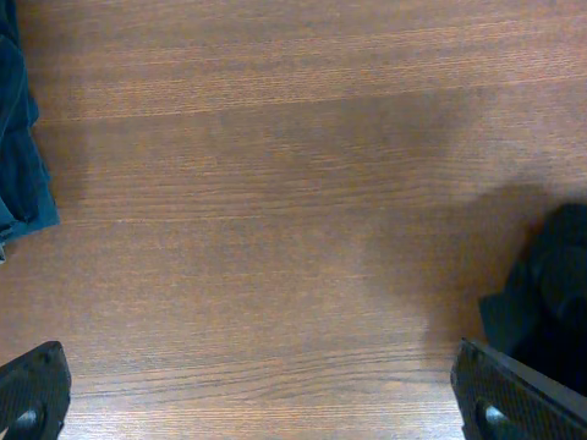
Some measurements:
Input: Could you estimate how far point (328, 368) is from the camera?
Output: 0.369 m
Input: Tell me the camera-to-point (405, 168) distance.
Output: 0.378 m
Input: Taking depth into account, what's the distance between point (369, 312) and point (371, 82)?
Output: 0.215 m
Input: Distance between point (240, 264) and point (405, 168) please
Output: 0.178 m
